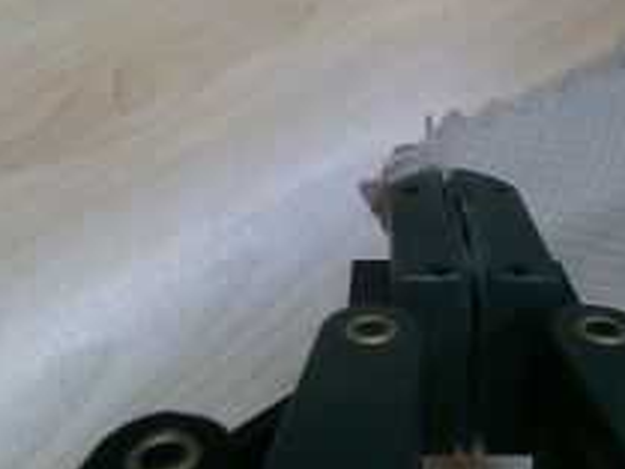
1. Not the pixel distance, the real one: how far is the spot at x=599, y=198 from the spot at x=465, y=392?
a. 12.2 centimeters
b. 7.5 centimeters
b. 7.5 centimeters
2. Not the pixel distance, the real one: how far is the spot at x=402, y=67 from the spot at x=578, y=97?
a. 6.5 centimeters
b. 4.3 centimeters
a. 6.5 centimeters
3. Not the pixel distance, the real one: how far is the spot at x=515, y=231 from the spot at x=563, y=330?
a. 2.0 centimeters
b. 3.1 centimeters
a. 2.0 centimeters
